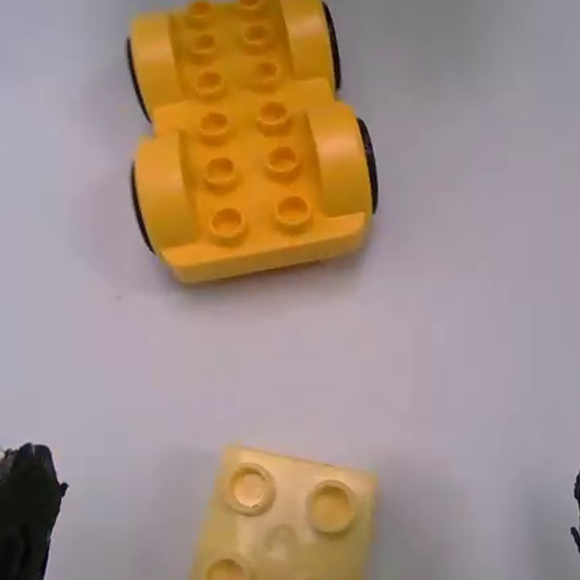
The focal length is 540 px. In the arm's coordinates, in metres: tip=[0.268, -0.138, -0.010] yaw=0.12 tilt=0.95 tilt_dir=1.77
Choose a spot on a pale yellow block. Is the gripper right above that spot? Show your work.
Pale yellow block: pixel (281, 538)
Going straight down, the gripper lands at: (323, 486)
Error right in the picture ≈ -0.008 m
Error up in the picture ≈ -0.009 m
Picture right, in the arm's axes = (cos(yaw), sin(yaw)) = (cos(0.12), sin(0.12)) = (0.993, 0.120)
Picture up, in the arm's axes = (-sin(yaw), cos(yaw)) = (-0.120, 0.993)
Move = error right * picture right + error up * picture up = -0.008 * (0.993, 0.120) + (-0.009) * (-0.120, 0.993) = (-0.007, -0.010) m
New position = tip + move = (0.268, -0.138) + (-0.007, -0.010) = (0.261, -0.148) m
Distance to move = sqrt((-0.007)^2 + (-0.010)^2) = 0.012 m
Lined up (within 0.02 m)? 0.012 < 0.02, so yes
